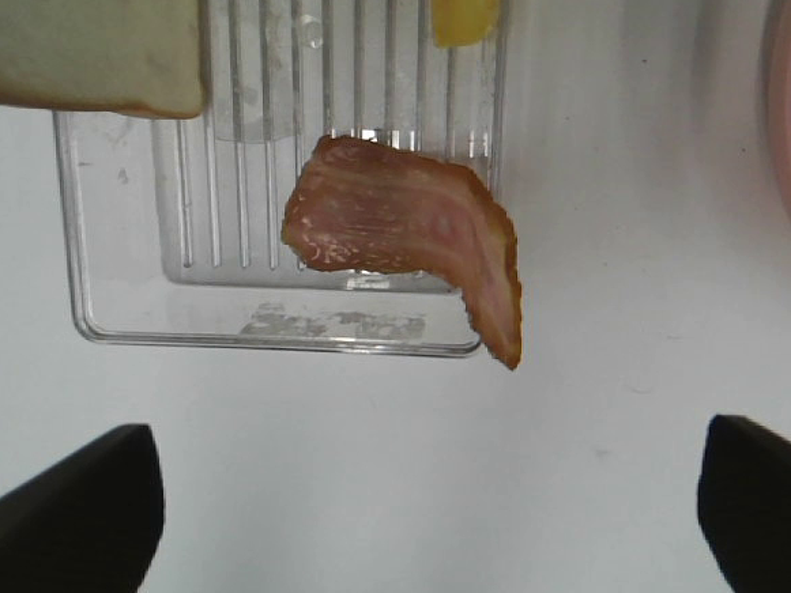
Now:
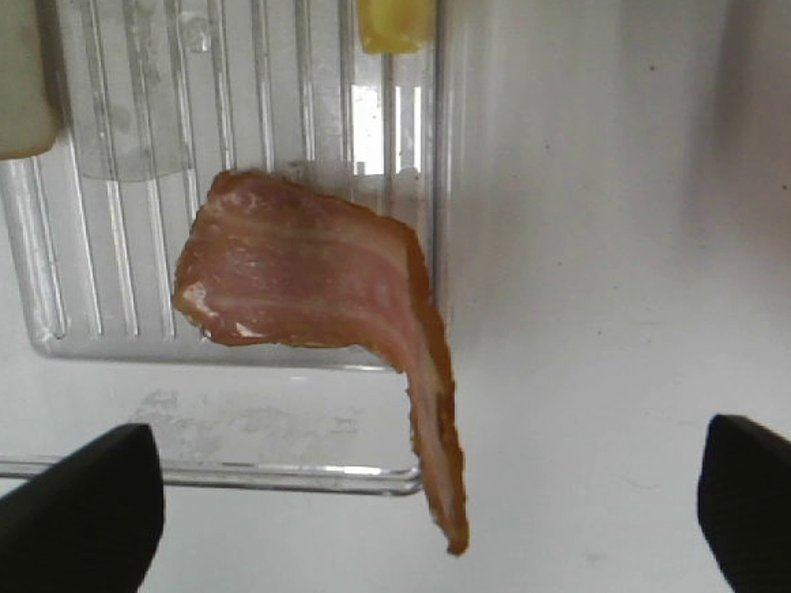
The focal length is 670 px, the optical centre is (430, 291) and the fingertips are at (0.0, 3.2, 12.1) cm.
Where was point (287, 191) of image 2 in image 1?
[374, 149]
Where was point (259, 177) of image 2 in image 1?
[352, 139]
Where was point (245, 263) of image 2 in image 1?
[338, 205]
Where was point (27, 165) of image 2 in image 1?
[176, 127]
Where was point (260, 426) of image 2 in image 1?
[352, 321]
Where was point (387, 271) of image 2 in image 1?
[448, 206]
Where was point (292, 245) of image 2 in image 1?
[375, 191]
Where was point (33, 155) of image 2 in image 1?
[188, 118]
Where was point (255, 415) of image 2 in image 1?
[346, 315]
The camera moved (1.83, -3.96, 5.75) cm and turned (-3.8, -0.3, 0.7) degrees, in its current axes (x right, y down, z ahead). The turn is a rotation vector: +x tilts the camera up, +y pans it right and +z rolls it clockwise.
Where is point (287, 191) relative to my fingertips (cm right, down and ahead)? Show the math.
Same point in image 1: (374, 149)
Lens distortion: small
With the camera's turn undone = (374, 149) rotated by (3.8, 0.3, -0.7) degrees = (375, 103)
Parallax in x = 375 − 287 = 88 px
Pixels from centre = 375 − 430 = -55 px
Depth = (focal length × move right − pixels from centre × move ahead) / parallax = (670 × 1.83 − (-55) × 5.75) / 88 = (1226.1 − (-316.25)) / 88 = 1542.35 / 88 = 17.5 cm
Right of the camera = (x − centre x) × depth / focal length = (287 − 430) × 17.5 / 670 = -3.7 cm
Down from the camera = (y − centre y) × depth / focal length = (191 − 291) × 17.5 / 670 = -2.6 cm
From the fingertips = (right, down, depth) − fingertips = (-3.7, -2.6, 17.5) − (0.0, 3.2, 12.1) = (-3.7, -5.8, 5.4) cm
Between the fingers? no
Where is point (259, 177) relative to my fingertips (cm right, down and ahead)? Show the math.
Same point in image 1: (352, 139)
Lens distortion: small
With the camera's turn undone = (352, 139) rotated by (3.8, 0.3, -0.7) degrees = (352, 93)
Parallax in x = 352 − 259 = 93 px
Pixels from centre = 352 − 430 = -78 px
Depth = (focal length × move right − pixels from centre × move ahead) / parallax = (670 × 1.83 − (-78) × 5.75) / 93 = (1226.1 − (-448.5)) / 93 = 1674.6 / 93 = 18.0 cm
Right of the camera = (x − centre x) × depth / focal length = (259 − 430) × 18.0 / 670 = -4.6 cm
Down from the camera = (y − centre y) × depth / focal length = (177 − 291) × 18.0 / 670 = -3.1 cm
From the fingertips = (right, down, depth) − fingertips = (-4.6, -3.1, 18.0) − (0.0, 3.2, 12.1) = (-4.6, -6.3, 5.9) cm
Between the fingers? no
